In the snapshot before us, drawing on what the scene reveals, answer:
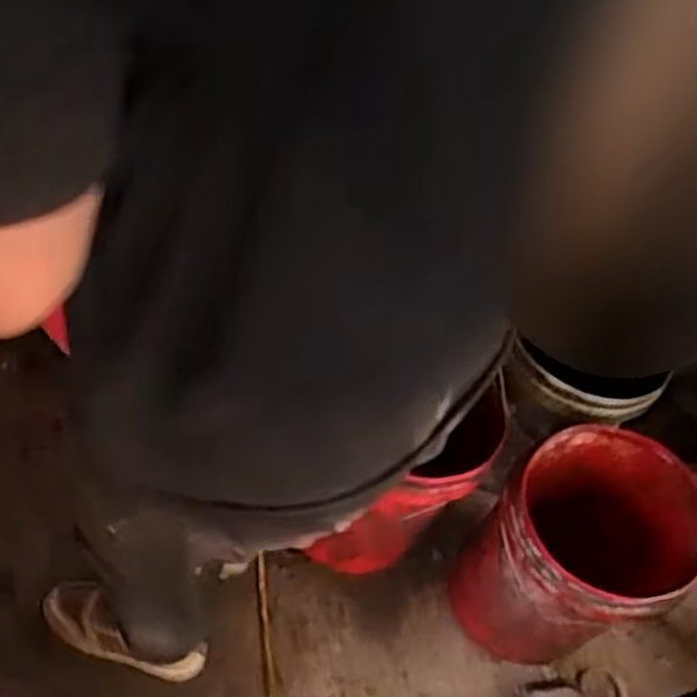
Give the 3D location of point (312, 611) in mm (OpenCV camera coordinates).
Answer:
(-63, 470, 1458)

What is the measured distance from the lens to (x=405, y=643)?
57.05 inches

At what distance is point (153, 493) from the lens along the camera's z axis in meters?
0.649

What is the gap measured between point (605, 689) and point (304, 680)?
1.697ft

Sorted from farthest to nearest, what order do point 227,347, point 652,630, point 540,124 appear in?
point 652,630
point 540,124
point 227,347

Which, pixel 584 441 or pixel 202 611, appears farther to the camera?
pixel 584 441

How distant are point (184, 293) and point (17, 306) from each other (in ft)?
0.357

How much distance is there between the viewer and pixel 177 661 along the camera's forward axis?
1275 mm

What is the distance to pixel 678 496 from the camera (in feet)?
4.631

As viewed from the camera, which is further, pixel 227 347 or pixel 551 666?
pixel 551 666

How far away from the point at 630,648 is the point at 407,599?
0.405 metres

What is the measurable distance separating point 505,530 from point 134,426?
800 millimetres

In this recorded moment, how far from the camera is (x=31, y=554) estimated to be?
4.437 ft

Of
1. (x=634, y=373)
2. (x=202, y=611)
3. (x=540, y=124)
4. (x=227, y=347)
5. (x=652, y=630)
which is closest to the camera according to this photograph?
(x=227, y=347)

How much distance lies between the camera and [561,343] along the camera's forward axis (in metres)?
1.365

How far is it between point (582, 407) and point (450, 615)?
420 mm

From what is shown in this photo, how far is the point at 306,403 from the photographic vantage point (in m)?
0.551

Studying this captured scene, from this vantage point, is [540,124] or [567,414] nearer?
[540,124]

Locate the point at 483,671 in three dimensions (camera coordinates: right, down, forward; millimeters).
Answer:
(230, 556, 1433)

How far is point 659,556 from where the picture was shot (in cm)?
146.1

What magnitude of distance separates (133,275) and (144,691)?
3.353 feet

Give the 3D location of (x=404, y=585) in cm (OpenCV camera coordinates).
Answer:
(10.0, 43.3, 152.0)

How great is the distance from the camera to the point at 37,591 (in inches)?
51.66
